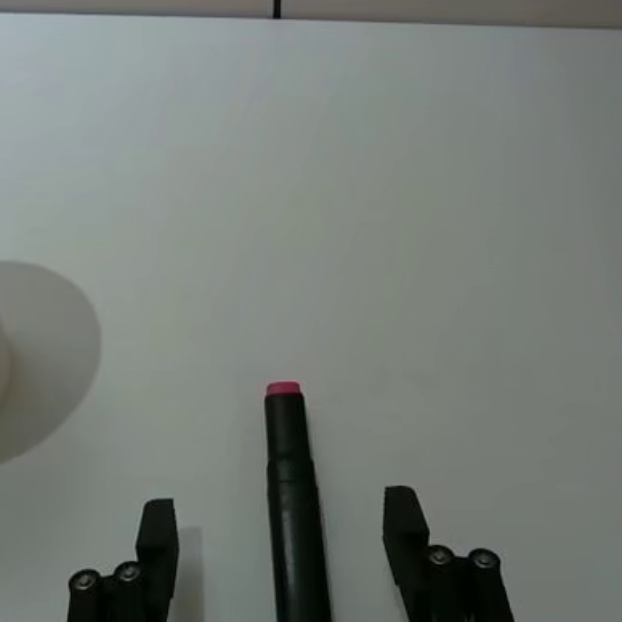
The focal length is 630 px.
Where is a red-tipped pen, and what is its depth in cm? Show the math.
Pixel: (297, 547)
Edges: (270, 516), (321, 511)
Apparent size = sqrt((321 - 270)^2 + (516 - 511)^2) = 51 px
Real size ≈ 1.6 cm
Depth = focal length * real size / apparent size = 630 * 1.6 / 51 = 19.8 cm
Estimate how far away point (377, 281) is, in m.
0.27
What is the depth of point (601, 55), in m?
0.36
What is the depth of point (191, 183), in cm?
29.5
